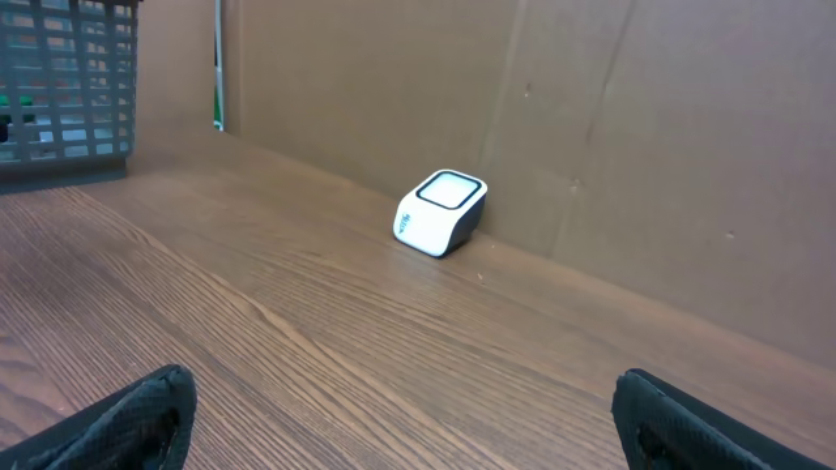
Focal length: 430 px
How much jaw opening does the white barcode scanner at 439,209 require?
11.2 cm
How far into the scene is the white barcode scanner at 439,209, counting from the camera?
56.8 cm
